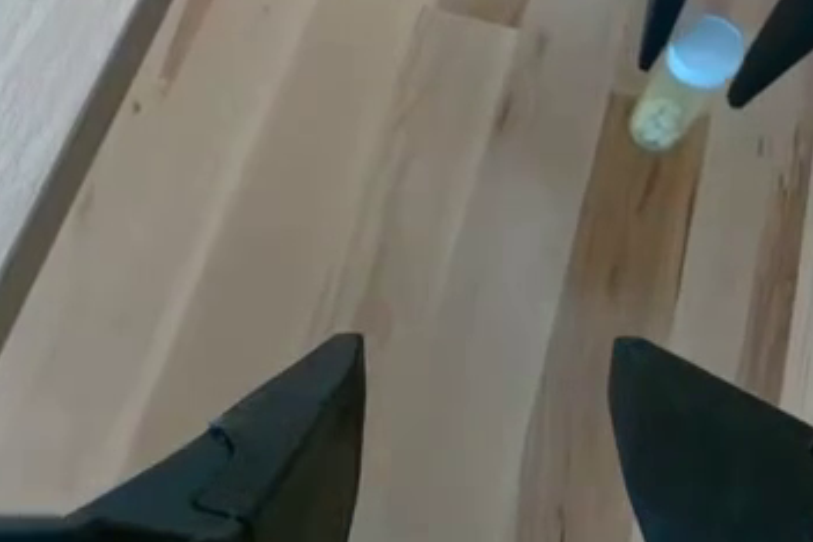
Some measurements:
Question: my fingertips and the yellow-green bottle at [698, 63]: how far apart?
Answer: 19.0 cm

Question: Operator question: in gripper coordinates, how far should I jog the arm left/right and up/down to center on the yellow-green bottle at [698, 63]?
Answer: right: 8.2 cm / up: 2.5 cm

